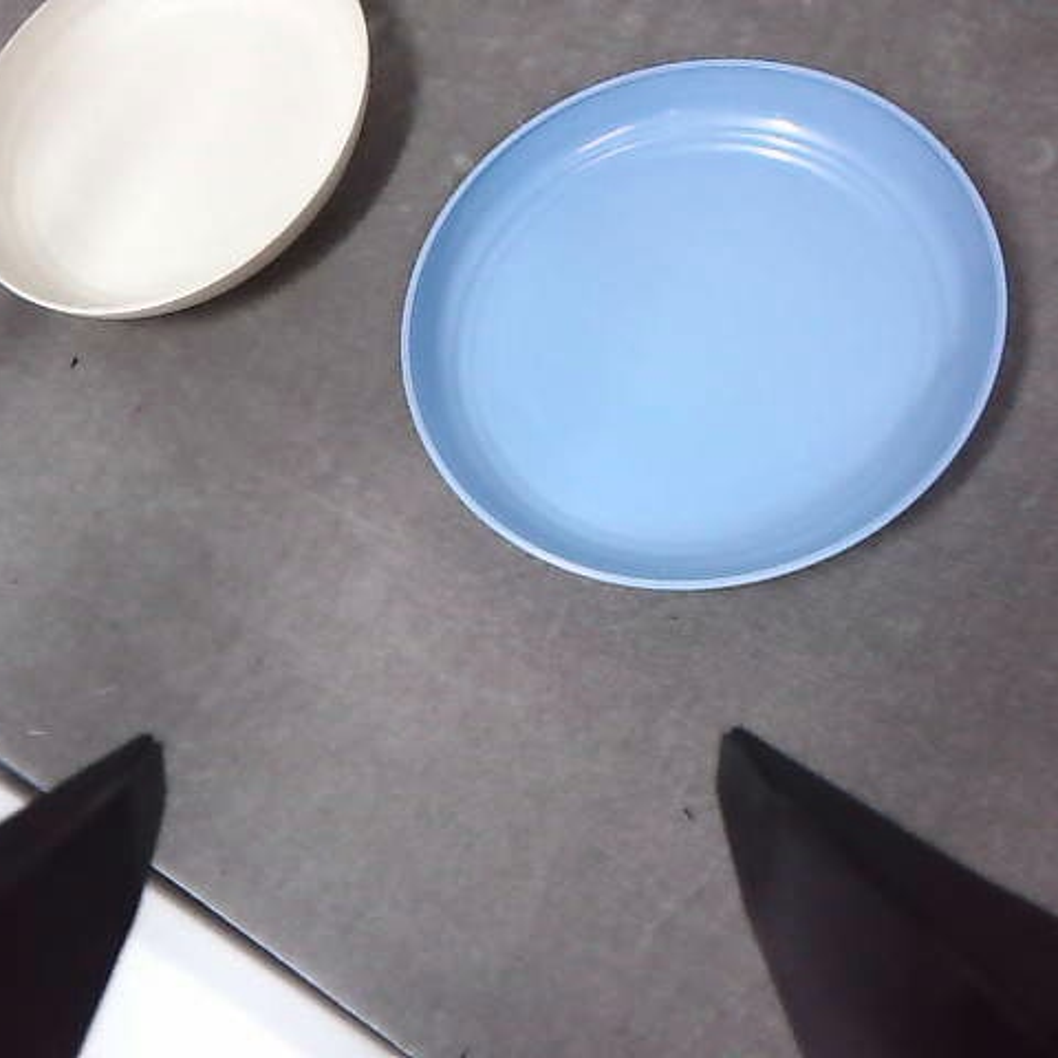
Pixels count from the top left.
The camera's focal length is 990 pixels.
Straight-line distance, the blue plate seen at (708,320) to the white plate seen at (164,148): 26 cm.
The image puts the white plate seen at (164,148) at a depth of 45 cm.
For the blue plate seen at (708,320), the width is 20 cm.
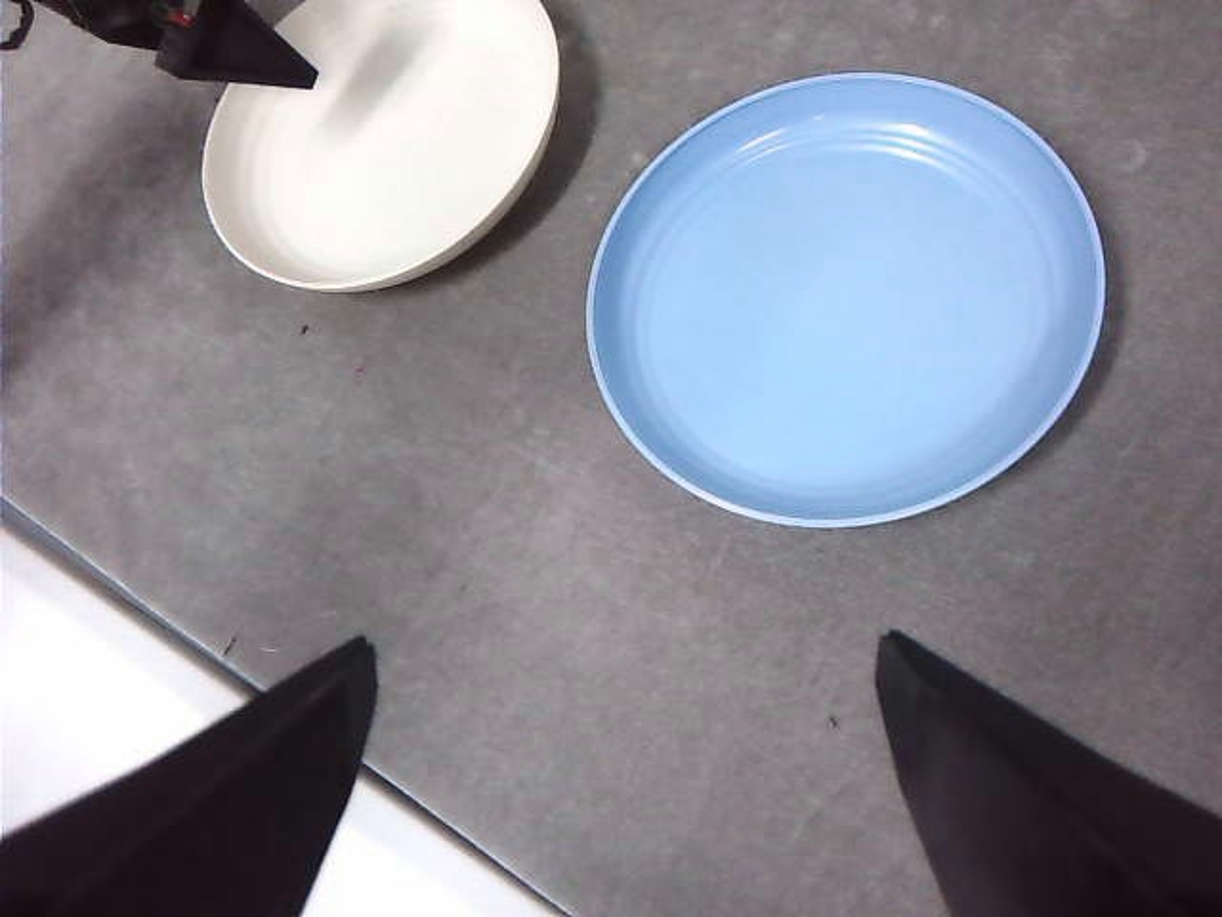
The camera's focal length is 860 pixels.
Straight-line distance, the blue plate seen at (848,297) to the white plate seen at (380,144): 26 cm.
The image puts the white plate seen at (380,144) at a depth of 46 cm.
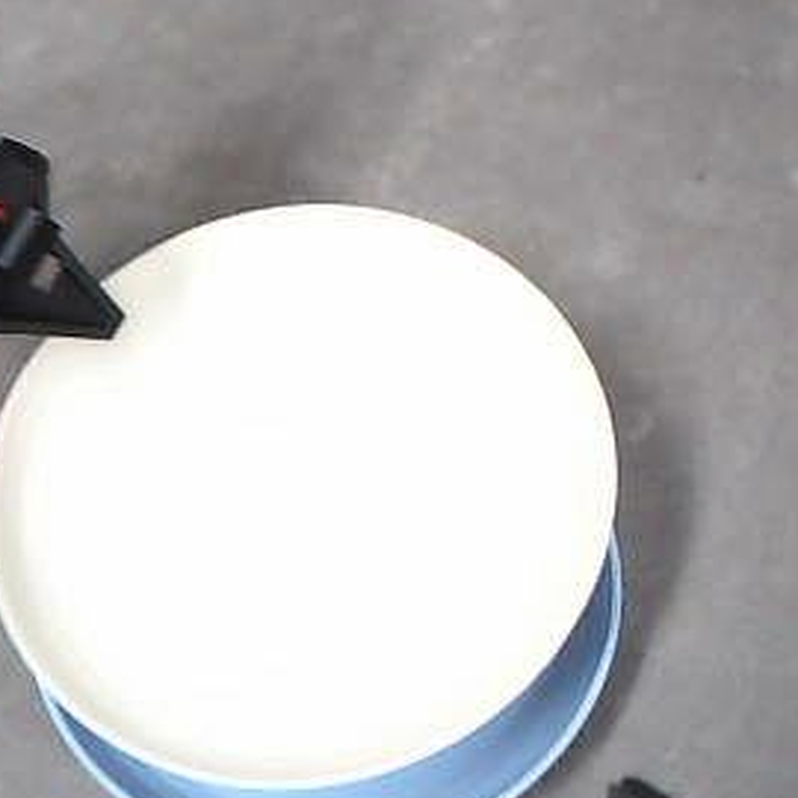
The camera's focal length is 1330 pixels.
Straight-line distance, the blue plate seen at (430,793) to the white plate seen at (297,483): 11 cm.
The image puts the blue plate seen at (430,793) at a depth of 42 cm.
